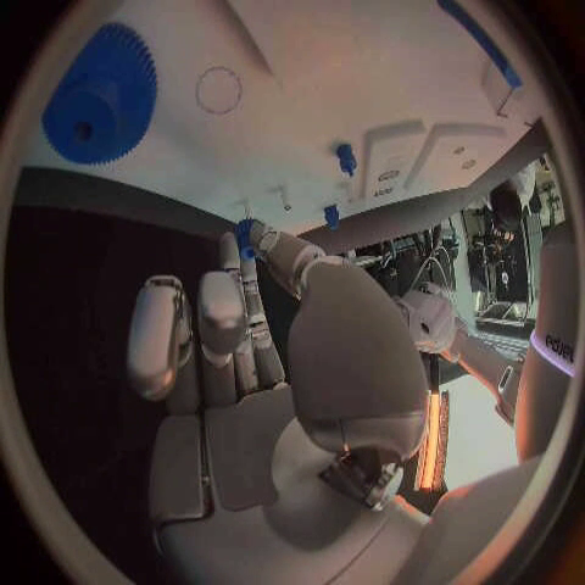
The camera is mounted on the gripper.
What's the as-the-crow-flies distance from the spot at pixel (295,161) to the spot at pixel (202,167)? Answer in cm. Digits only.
7.4
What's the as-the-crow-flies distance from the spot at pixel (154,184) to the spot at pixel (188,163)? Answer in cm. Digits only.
3.4
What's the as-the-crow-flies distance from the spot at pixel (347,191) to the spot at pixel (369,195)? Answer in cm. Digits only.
3.5
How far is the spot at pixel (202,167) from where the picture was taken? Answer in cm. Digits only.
9.9
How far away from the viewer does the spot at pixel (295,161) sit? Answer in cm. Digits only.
12.1
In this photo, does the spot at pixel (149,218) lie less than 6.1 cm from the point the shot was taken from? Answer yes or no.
No
